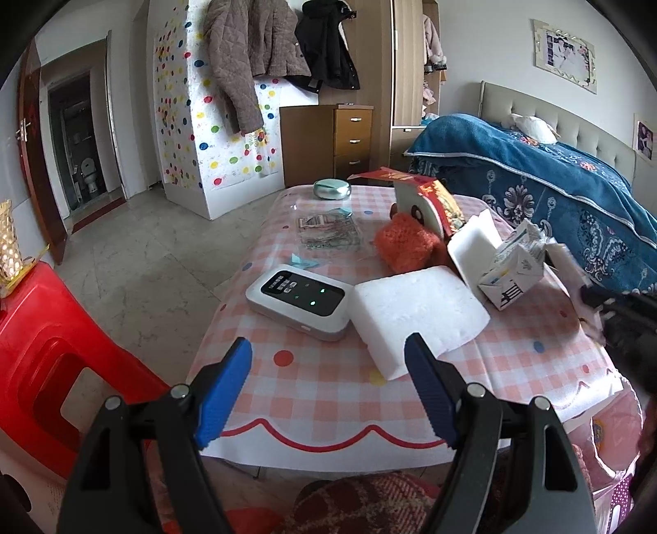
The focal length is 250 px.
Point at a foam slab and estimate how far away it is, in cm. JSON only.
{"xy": [472, 242], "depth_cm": 24.3}
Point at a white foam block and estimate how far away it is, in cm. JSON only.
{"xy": [419, 312], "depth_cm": 16.8}
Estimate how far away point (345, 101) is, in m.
1.422
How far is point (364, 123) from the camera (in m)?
1.356
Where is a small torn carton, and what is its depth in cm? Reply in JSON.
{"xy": [513, 271], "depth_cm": 18.6}
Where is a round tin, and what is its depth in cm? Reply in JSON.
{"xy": [331, 189], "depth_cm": 41.3}
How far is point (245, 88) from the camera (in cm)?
92.8
